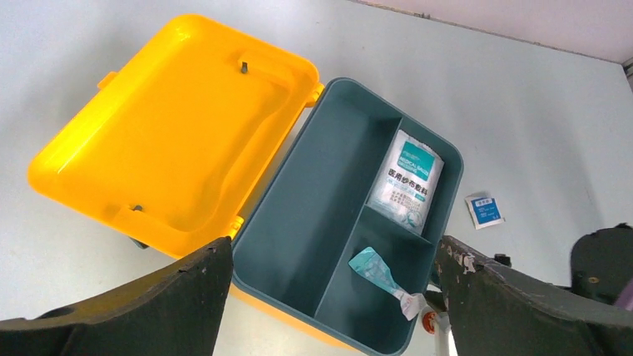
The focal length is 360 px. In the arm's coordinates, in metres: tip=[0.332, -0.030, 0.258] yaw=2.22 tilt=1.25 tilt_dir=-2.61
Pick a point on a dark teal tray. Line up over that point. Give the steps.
Dark teal tray: pixel (311, 224)
Going straight down, the gripper lands at: (273, 286)
Offset right in the image ~ 0.030 m
Offset up in the image ~ 0.053 m
Image right, in the arm's axes = (cos(yaw), sin(yaw)) = (cos(2.22), sin(2.22)) = (-0.605, 0.797)
Image up, in the arm's axes = (-sin(yaw), cos(yaw)) = (-0.797, -0.605)
Move = offset right * image right + offset up * image up = 0.030 * (-0.605, 0.797) + 0.053 * (-0.797, -0.605) = (-0.060, -0.008) m
Target = tip + move = (0.332, -0.030) + (-0.060, -0.008) = (0.272, -0.038) m
Length of the move = sqrt((-0.060)**2 + (-0.008)**2) = 0.061 m
Lined up before moving (within 0.02 m)? 0.061 >= 0.02, so no
